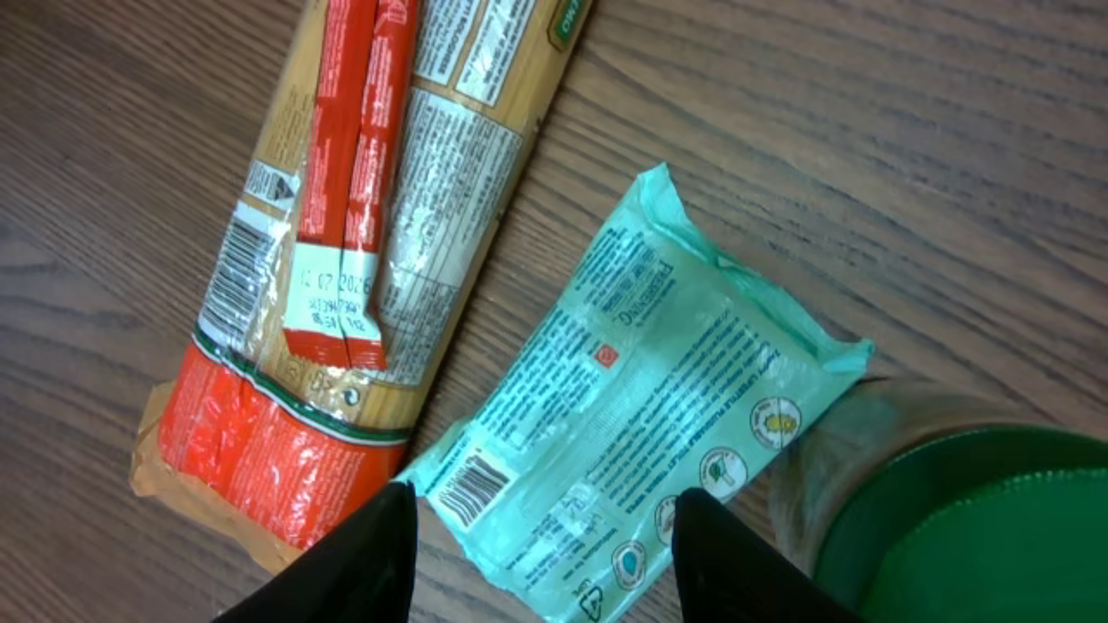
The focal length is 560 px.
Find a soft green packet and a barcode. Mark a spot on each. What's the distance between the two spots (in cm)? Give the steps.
Soft green packet: at (679, 371), depth ≈ 14.6 cm
Barcode: at (471, 490), depth ≈ 16.4 cm
Difference across the image ≈ 6.7 cm
Depth difference = 16.4 - 14.6 = 1.8 cm
Distance = √(difference across the image² + depth difference²) = √(6.7² + 1.8²) = 6.9 cm
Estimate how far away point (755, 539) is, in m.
0.073
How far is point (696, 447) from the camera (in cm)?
14.5
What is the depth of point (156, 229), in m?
0.218
